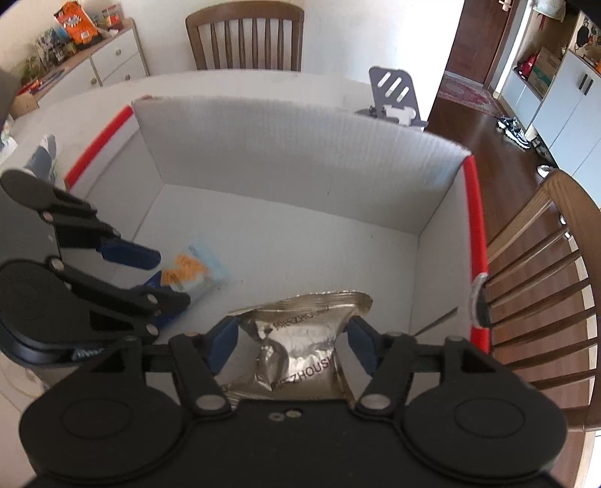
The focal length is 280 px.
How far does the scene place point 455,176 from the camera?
0.172m

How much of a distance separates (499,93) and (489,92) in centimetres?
10.5

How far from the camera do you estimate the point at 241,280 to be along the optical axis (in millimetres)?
227

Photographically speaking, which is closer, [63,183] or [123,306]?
[123,306]

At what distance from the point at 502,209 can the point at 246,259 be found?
1574 millimetres

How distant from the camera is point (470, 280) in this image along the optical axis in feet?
0.401

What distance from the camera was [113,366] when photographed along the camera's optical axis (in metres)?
0.070

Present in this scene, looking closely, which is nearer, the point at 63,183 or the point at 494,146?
the point at 63,183

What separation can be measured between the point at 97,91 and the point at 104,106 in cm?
12.1

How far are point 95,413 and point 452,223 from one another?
201 mm

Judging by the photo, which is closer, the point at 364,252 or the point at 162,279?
the point at 162,279

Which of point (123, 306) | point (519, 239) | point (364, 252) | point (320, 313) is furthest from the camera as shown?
point (519, 239)

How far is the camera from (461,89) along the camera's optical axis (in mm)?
1830

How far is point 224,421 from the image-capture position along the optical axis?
0.165ft

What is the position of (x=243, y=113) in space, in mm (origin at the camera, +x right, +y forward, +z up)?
(-38, 182, 105)

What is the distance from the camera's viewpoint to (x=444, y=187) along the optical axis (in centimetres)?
18.5

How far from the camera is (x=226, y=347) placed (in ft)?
0.368

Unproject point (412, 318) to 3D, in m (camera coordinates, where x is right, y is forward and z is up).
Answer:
(0.093, 0.205, -0.049)

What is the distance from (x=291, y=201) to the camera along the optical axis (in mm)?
256

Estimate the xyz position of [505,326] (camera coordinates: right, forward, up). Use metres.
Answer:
(0.466, 0.475, -0.154)

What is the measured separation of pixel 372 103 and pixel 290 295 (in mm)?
311

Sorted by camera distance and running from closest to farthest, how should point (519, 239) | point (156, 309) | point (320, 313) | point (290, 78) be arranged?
point (156, 309) < point (320, 313) < point (290, 78) < point (519, 239)

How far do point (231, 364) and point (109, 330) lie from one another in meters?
0.111
